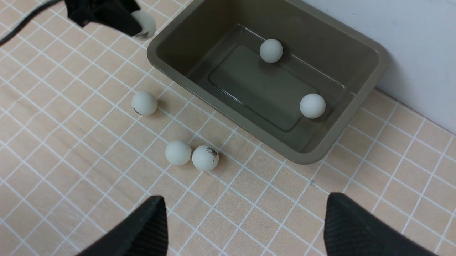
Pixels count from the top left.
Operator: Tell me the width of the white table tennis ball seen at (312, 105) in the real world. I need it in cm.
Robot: 4.0
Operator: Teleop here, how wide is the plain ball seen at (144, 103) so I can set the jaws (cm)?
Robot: 4.0
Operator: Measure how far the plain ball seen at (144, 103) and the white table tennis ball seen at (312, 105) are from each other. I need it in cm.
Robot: 26.5
